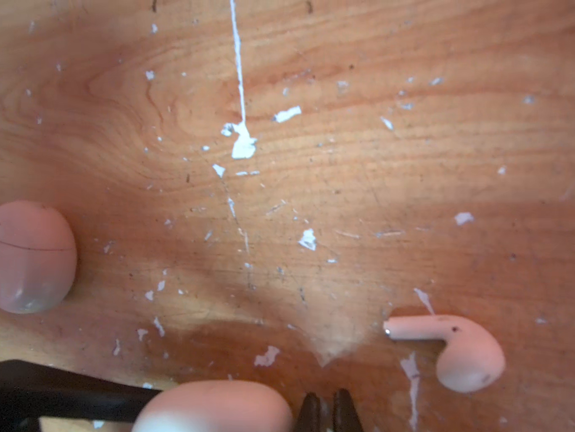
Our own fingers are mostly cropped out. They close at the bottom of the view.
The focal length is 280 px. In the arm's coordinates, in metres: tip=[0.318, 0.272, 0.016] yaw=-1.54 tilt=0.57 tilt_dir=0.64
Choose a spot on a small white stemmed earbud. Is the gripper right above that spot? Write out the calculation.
Small white stemmed earbud: at (457, 350)
Spot straight below the gripper: (333, 402)
Error right in the image ≈ 0.038 m
Error up in the image ≈ 0.025 m
Image right, in the arm's axes = (cos(yaw), sin(yaw)) = (cos(-1.54), sin(-1.54)) = (0.031, -1.000)
Image up, in the arm's axes = (-sin(yaw), cos(yaw)) = (1.000, 0.031)
Move = error right × image right + error up × image up = 0.038 × (0.031, -1.000) + 0.025 × (1.000, 0.031) = (0.026, -0.037) m
Goal = tip + move = (0.318, 0.272) + (0.026, -0.037) = (0.344, 0.235) m
Length of the move = √(0.026² + (-0.037)²) = 0.045 m
Lined up (within 0.02 m)? 0.045 ≥ 0.02, so no
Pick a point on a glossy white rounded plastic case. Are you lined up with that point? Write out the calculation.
Glossy white rounded plastic case: at (212, 420)
Spot straight below the gripper: (333, 402)
Error right in the image ≈ -0.028 m
Error up in the image ≈ 0.003 m
Image right, in the arm's axes = (cos(yaw), sin(yaw)) = (cos(-1.54), sin(-1.54)) = (0.031, -1.000)
Image up, in the arm's axes = (-sin(yaw), cos(yaw)) = (1.000, 0.031)
Move = error right × image right + error up × image up = -0.028 × (0.031, -1.000) + 0.003 × (1.000, 0.031) = (0.002, 0.028) m
Goal = tip + move = (0.318, 0.272) + (0.002, 0.028) = (0.320, 0.300) m
Length of the move = √(0.002² + 0.028²) = 0.028 m
Lined up (within 0.02 m)? 0.028 ≥ 0.02, so no
